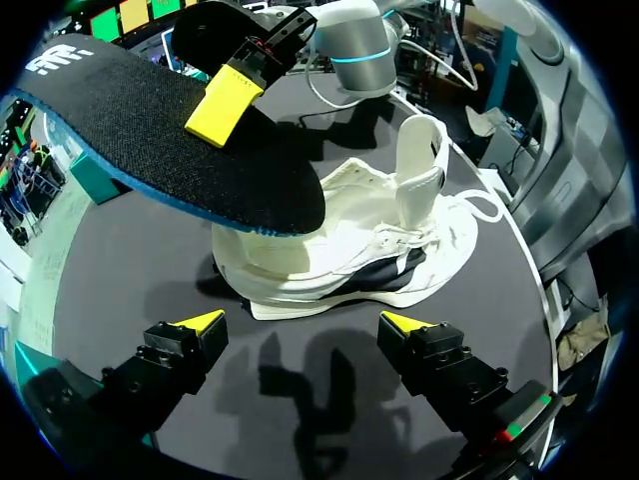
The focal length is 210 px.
Question: Figure out the depth difference between the spot at <384, 112> and the closer spot at <184, 209>
(in mm) Number only.
Answer: 407

Question: How far is the spot at <189, 183> from where the picture was taken (mm)? Number only.
Answer: 65

Question: Which is at a greater distance from the camera, the spot at <414, 329> or the spot at <492, 228>?
Answer: spot at <492, 228>

Question: From the viewpoint of this shot, is the spot at <186, 170> under 100 mm away? (yes/no)
Answer: yes

Question: is the spot at <167, 187> closer than 100 mm to the camera
(yes/no)
Answer: yes

Question: Distance from the spot at <189, 183> to the spot at <186, 170> (mm)? Number only.
Answer: 6

